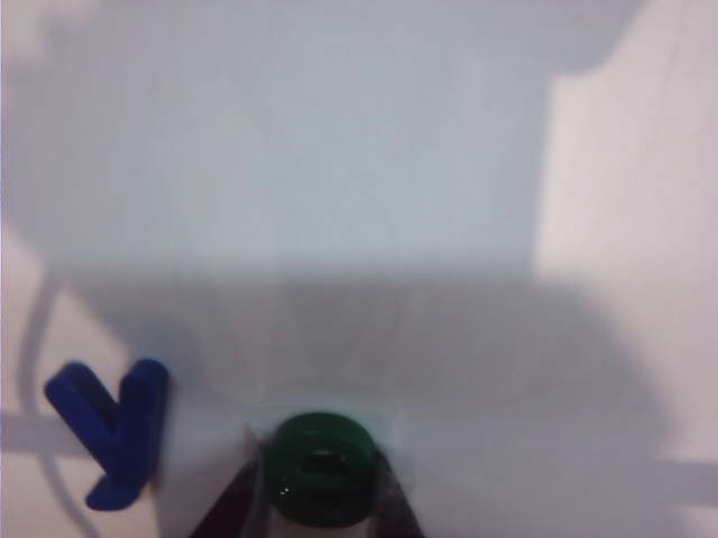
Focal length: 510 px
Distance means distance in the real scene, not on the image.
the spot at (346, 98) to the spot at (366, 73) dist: 0.2 inches
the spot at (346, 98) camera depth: 3.2 inches
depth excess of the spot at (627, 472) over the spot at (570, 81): 0.9 inches
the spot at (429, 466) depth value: 4.0 inches
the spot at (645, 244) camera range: 3.3 inches
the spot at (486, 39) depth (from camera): 3.0 inches
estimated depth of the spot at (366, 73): 3.1 inches
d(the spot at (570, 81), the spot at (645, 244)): 1.2 inches
